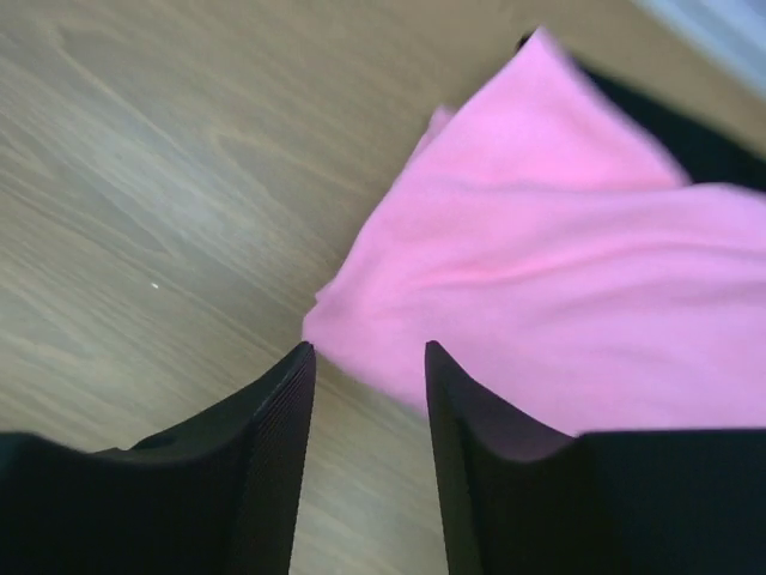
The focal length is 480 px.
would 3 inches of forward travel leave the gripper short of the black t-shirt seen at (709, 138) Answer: Yep.
